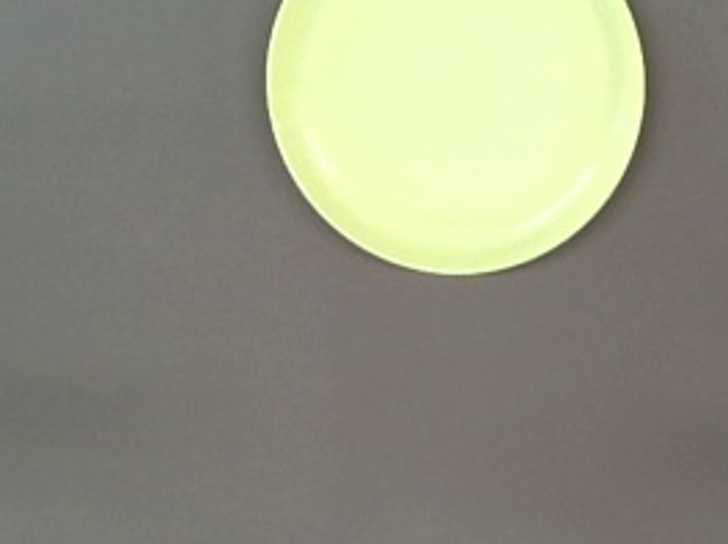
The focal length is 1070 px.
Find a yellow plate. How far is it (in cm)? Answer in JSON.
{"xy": [457, 53], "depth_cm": 52.8}
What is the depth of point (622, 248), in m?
0.558
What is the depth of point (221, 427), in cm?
59.9
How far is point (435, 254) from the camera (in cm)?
55.3
